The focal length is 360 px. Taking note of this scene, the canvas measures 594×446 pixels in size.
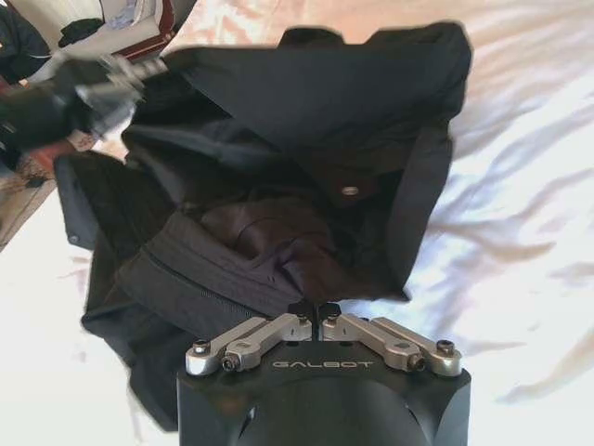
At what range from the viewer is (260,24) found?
966 millimetres

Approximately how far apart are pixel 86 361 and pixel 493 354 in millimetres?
461

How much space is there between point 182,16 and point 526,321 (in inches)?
134.86

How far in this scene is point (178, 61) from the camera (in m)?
0.364

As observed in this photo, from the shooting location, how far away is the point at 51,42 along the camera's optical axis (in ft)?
12.770

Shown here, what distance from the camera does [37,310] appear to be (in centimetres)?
54.3

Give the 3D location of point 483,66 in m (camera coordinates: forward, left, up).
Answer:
(0.515, -0.272, 0.228)

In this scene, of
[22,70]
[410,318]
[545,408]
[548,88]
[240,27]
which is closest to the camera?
[545,408]

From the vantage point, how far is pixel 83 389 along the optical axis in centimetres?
43.2

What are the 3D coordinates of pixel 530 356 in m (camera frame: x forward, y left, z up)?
(0.294, -0.194, -0.107)

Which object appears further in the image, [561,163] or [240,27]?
[240,27]

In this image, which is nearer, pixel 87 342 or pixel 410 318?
pixel 410 318

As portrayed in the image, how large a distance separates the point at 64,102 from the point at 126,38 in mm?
3308

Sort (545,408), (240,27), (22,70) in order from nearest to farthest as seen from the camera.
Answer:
1. (545,408)
2. (240,27)
3. (22,70)

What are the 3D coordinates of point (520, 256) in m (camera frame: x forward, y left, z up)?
(0.345, -0.218, -0.030)

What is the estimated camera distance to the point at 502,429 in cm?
27.1

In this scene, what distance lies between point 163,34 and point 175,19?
0.162 meters

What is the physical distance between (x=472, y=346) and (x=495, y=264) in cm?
8.6

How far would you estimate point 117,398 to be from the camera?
0.410 meters

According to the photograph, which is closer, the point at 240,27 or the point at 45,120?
the point at 45,120

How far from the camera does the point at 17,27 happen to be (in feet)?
10.298

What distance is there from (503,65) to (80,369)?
693mm

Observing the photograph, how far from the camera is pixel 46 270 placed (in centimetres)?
58.9
